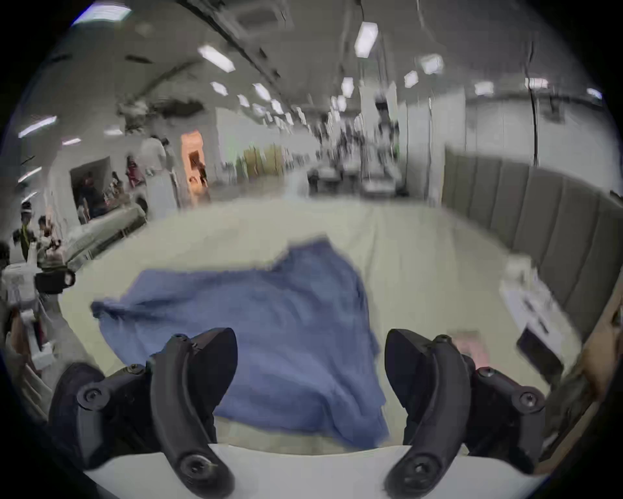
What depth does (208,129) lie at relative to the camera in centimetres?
550.8

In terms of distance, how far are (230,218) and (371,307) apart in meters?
0.933

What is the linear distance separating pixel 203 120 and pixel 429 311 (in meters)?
8.578

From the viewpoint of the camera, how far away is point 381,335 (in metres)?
0.294

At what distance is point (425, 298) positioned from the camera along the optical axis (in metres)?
0.368

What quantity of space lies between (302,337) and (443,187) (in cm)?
121.8

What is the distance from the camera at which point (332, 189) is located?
12.239 ft

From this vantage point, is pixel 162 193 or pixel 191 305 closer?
pixel 191 305

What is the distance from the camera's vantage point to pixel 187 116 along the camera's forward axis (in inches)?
185.51

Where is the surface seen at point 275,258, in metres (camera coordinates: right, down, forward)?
(-0.112, 0.027, 0.563)

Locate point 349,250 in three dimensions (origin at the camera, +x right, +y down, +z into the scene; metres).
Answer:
(0.127, 0.002, 0.601)

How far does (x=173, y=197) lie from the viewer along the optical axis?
2.415 meters

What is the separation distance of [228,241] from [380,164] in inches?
93.89

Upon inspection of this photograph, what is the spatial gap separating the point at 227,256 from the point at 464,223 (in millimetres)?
1114

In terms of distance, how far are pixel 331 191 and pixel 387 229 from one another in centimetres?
317.2

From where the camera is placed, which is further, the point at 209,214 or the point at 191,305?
the point at 209,214

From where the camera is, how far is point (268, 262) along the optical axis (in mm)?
534

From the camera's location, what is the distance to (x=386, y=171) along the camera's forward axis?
2313 millimetres

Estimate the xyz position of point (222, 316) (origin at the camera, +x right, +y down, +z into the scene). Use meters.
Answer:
(-0.185, 0.138, 0.336)

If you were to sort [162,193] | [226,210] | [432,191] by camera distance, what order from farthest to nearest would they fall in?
[432,191] > [162,193] > [226,210]

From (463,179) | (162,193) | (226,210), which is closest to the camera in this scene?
(463,179)

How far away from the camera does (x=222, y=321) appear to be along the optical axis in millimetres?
326

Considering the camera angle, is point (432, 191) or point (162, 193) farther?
point (432, 191)
